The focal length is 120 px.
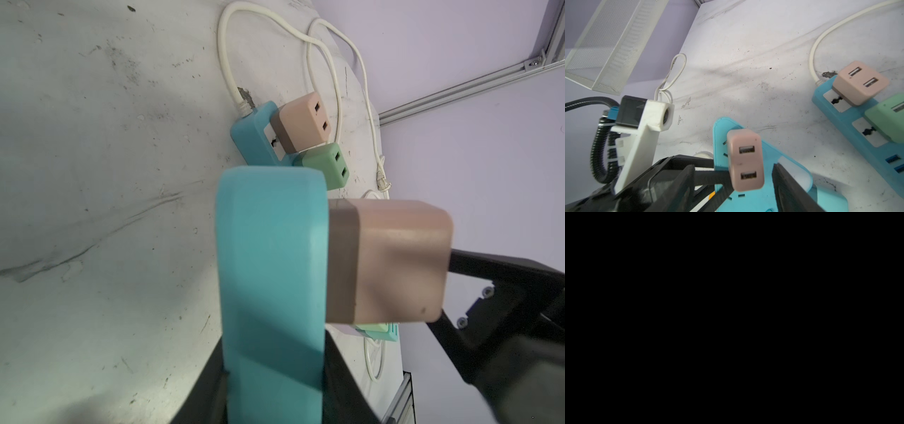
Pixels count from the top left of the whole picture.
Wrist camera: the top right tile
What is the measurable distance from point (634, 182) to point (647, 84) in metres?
0.473

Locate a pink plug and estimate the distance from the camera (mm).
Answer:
(745, 159), 92 mm

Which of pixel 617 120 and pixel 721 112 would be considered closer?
pixel 617 120

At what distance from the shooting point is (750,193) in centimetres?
13.3

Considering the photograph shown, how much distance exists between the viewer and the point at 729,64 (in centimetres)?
34.5

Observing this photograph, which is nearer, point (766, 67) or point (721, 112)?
point (766, 67)

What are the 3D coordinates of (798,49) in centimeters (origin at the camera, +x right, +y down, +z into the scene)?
(14.5, -10.7, 25.9)

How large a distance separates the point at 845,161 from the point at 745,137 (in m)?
0.185

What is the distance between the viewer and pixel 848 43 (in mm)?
218

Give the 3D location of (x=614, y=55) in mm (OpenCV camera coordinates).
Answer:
(-271, -101, 275)

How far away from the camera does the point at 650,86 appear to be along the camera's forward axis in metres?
0.496

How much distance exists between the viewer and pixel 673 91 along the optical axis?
44.1cm

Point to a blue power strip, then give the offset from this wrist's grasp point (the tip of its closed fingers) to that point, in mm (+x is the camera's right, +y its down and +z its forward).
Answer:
(851, 117), offset (165, -31, 69)

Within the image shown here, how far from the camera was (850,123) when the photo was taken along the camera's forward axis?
162 mm

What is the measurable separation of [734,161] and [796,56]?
25.3 cm

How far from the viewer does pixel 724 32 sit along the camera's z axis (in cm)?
40.0

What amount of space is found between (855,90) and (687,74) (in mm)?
435

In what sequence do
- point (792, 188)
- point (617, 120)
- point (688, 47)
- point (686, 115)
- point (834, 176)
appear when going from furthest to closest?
point (688, 47) → point (686, 115) → point (834, 176) → point (617, 120) → point (792, 188)

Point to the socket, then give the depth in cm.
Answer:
[767,157], 13.7 cm

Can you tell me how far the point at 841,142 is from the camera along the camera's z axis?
184 millimetres
